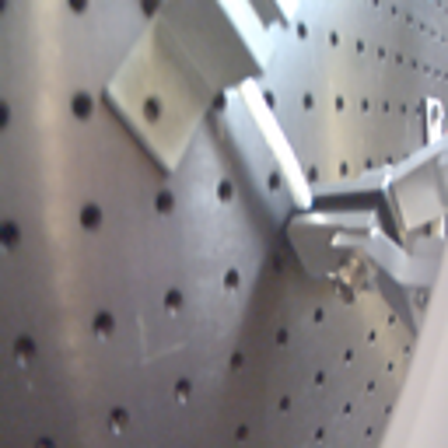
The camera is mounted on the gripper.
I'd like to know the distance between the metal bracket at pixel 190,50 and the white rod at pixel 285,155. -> 4.3 cm
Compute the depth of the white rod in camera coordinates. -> 12.8 cm
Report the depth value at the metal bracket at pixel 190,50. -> 11.4 cm
